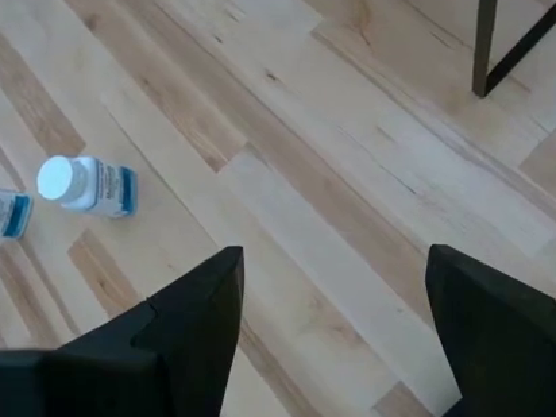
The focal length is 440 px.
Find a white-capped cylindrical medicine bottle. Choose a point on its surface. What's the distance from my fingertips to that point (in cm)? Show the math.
Where the fingertips would meet: at (341, 267), depth ≈ 10.9 cm
White-capped cylindrical medicine bottle: at (82, 182), depth ≈ 37.6 cm
Ahead = object depth − fingertip depth = 37.6 − 10.9 = 26.7 cm
Right of the fingertips ≈ -19.8 cm
Down from the fingertips ≈ -2.7 cm
Distance = √(ahead² + right² + down²) = √(26.7² + (-19.8)² + (-2.7)²) = 33.3 cm
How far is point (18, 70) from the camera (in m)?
0.538
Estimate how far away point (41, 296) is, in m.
0.460
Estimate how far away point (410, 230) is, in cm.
34.6
